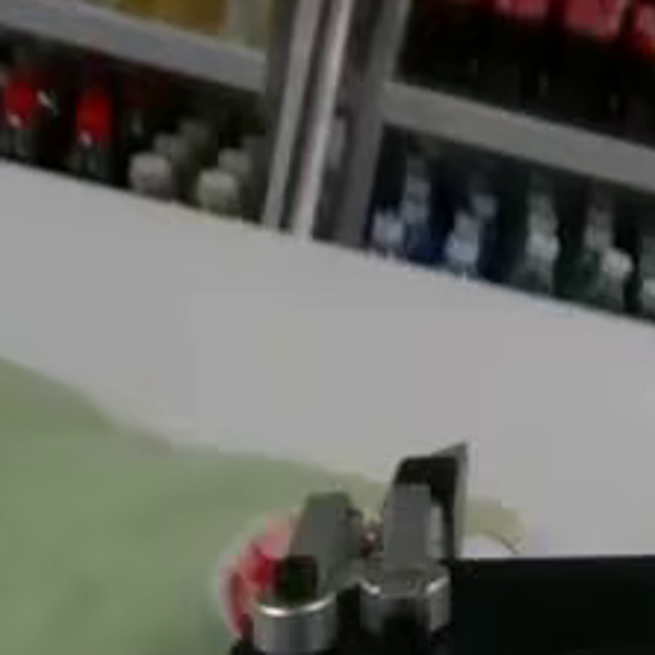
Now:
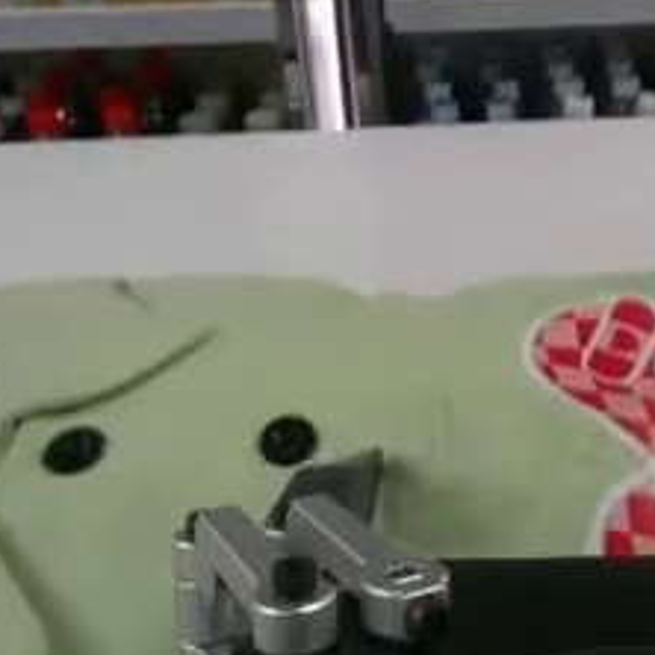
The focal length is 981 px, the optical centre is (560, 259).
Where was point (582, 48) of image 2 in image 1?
[569, 188]
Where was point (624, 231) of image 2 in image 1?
[443, 418]
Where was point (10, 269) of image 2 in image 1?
out of view
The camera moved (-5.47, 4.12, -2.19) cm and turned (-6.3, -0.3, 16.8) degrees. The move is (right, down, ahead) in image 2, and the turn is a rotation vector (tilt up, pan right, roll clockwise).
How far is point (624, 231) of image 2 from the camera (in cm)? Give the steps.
In image 1: (443, 418)
Lens distortion: small
With the camera's turn undone = (443, 418) rotated by (6.3, 0.3, -16.8) degrees = (484, 336)
Shift in x = 484 − 624 = -140 px
Pixels from centre = 484 − 560 = -76 px
Depth = (focal length × move right − pixels from centre × move ahead) / shift = (981 × (-5.47) − (-76) × (-2.19)) / (-140) = (-5366.07 − 166.44) / (-140) = -5532.51 / (-140) = 39.5 cm
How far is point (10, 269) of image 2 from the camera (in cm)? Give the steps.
In image 1: out of view, so can't triangulate
Estimated depth ≈ 36.9 cm
